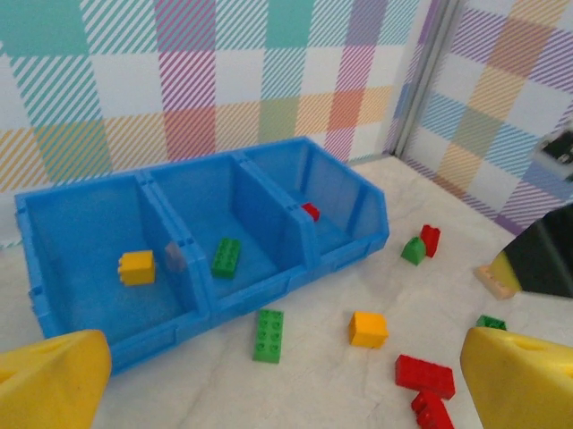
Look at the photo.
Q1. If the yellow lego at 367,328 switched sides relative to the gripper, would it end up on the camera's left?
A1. yes

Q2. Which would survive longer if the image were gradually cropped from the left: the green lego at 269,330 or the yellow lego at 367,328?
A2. the yellow lego

